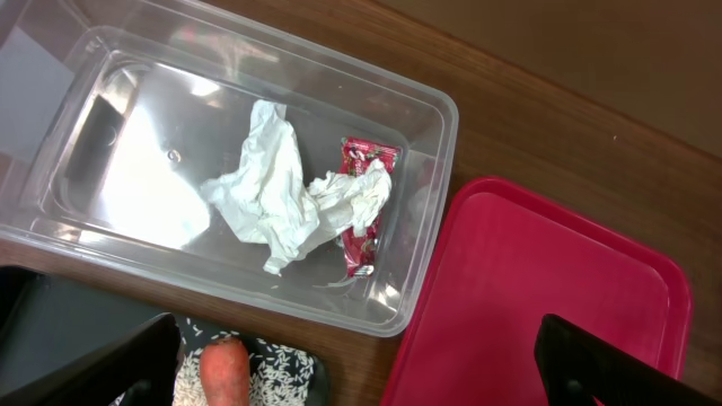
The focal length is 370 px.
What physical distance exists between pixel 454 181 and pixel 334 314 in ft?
0.598

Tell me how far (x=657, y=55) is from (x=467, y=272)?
0.277 metres

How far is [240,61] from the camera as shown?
32.2 cm

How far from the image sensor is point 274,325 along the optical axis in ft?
1.079

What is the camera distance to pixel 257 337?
0.324 metres

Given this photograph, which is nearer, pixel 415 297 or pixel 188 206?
pixel 415 297

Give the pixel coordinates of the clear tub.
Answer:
[436,113]

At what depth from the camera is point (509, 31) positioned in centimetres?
38.2

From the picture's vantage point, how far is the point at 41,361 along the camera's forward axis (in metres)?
0.289

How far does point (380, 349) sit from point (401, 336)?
0.022 metres

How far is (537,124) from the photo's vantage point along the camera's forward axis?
0.414 metres

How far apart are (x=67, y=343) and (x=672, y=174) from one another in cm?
65.3

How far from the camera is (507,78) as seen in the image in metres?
0.416

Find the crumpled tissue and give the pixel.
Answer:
(271,192)

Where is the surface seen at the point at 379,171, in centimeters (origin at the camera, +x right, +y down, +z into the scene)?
(1.6, -2.9, 33.1)

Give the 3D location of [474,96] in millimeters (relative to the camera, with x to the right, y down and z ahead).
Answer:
(125, -119, 404)

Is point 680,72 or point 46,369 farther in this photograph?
point 680,72

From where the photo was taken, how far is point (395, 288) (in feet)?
0.936

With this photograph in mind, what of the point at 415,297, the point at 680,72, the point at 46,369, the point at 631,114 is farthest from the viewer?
the point at 631,114
